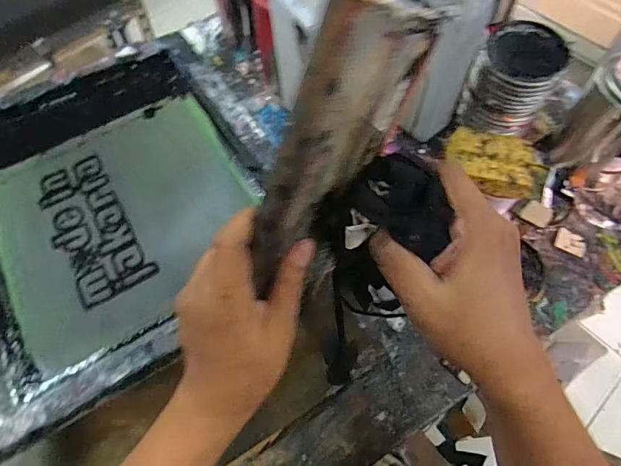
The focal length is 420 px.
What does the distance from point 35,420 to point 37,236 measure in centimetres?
24.4

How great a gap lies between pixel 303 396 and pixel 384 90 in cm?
37.6

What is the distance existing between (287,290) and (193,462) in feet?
0.438

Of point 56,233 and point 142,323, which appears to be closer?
point 142,323

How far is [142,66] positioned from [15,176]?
26.1 centimetres

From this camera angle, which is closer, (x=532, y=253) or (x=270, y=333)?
(x=270, y=333)

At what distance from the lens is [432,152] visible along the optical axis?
610 mm

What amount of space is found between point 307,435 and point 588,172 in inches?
19.54

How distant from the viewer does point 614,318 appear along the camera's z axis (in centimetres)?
144.7

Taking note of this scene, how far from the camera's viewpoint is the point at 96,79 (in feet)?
2.254

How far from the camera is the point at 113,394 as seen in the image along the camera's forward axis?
16.36 inches

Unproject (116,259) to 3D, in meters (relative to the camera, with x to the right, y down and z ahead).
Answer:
(-0.234, 0.032, 0.517)

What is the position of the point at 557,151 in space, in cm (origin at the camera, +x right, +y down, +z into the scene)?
(35.5, -11.7, 60.6)

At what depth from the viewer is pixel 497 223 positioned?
0.238 m

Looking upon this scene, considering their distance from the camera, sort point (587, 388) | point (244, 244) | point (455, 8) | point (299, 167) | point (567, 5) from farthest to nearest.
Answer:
point (567, 5) → point (587, 388) → point (455, 8) → point (244, 244) → point (299, 167)

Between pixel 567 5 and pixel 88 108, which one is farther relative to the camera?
pixel 567 5

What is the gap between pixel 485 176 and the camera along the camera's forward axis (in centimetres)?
49.6

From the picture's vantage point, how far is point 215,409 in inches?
11.35

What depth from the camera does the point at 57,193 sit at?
582 mm

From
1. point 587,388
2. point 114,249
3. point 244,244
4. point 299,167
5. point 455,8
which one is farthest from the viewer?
point 587,388

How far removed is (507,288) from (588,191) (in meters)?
0.458

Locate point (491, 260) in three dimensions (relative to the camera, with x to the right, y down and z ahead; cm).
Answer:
(10.0, 1.5, 23.4)

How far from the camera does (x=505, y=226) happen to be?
0.242m
